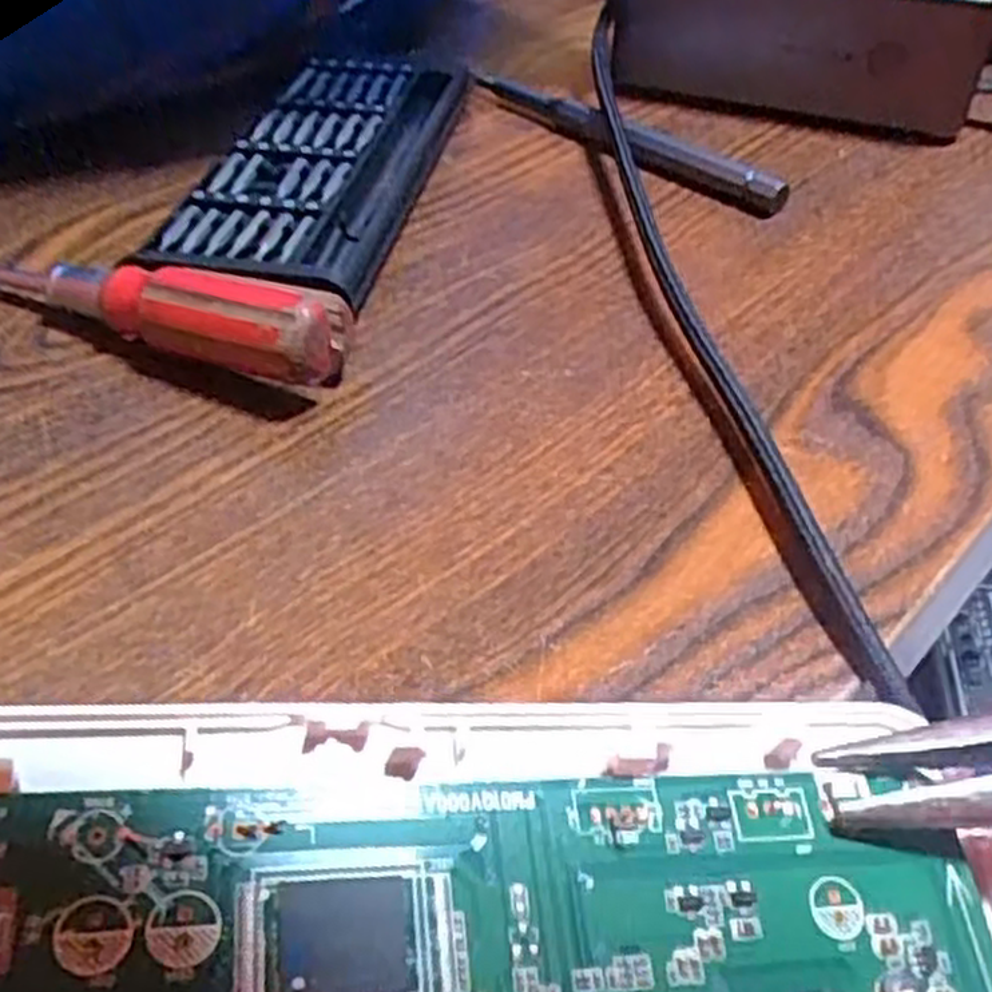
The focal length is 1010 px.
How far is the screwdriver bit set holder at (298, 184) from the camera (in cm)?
31.8
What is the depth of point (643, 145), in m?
0.342
